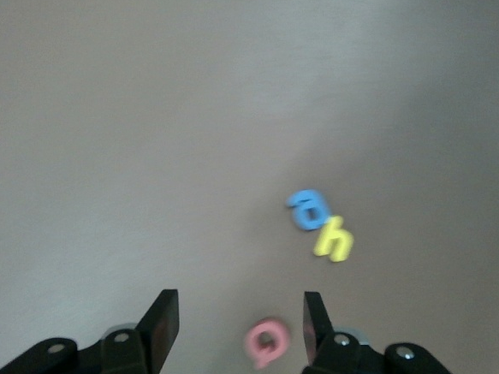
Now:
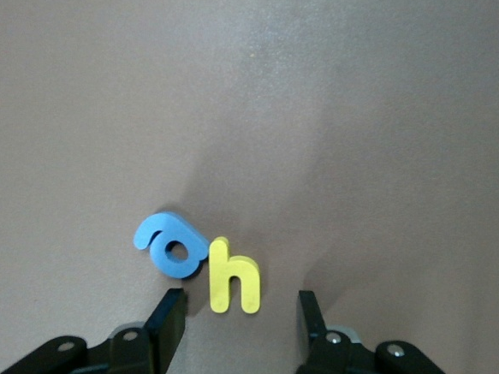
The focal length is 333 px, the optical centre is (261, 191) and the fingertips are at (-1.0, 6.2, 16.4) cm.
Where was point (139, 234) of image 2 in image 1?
[292, 197]
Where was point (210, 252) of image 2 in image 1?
[327, 222]
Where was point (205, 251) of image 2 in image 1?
[327, 219]
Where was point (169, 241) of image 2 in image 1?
[312, 207]
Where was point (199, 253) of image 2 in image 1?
[324, 219]
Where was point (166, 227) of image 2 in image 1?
[313, 199]
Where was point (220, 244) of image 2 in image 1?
[335, 219]
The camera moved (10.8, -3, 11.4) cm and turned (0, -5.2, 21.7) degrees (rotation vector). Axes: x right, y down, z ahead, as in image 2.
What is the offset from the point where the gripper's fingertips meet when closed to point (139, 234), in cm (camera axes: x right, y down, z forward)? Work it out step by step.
Match in image 1: (292, 197)
Lens distortion: small
Corrected for the turn = (292, 197) rotated by (0, 5.2, -21.7) degrees = (322, 179)
Shift in x = 322 - 139 = 183 px
Pixels from centre = 322 - 261 = 61 px
Depth = (focal length * move right - pixels from centre * move ahead) / shift = (333 * 10.8 - 61 * 11.4) / 183 = (3596.4 - 695.4) / 183 = 2901 / 183 = 15.9 cm
Right of the camera = (x - centre x) * depth / focal length = (139 - 261) * 15.9 / 333 = -5.8 cm
Down from the camera = (y - centre y) * depth / focal length = (234 - 191) * 15.9 / 333 = 2.1 cm
Offset = (right, down, depth) - fingertips = (-5.8, 2.1, 15.9) - (-1.0, 6.2, 16.4) = (-4.8, -4.1, -0.5) cm
Is that point where the fingertips would close? no
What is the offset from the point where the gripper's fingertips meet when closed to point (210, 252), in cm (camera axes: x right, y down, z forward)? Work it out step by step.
Match in image 1: (327, 222)
Lens distortion: small
Corrected for the turn = (327, 222) rotated by (0, 5.2, -21.7) degrees = (365, 190)
Shift in x = 365 - 210 = 155 px
Pixels from centre = 365 - 261 = 104 px
Depth = (focal length * move right - pixels from centre * move ahead) / shift = (333 * 10.8 - 104 * 11.4) / 155 = (3596.4 - 1185.6) / 155 = 2410.8 / 155 = 15.6 cm
Right of the camera = (x - centre x) * depth / focal length = (210 - 261) * 15.6 / 333 = -2.4 cm
Down from the camera = (y - centre y) * depth / focal length = (252 - 191) * 15.6 / 333 = 2.9 cm
Offset = (right, down, depth) - fingertips = (-2.4, 2.9, 15.6) - (-1.0, 6.2, 16.4) = (-1.4, -3.3, -0.8) cm
Is that point where the fingertips would close? no
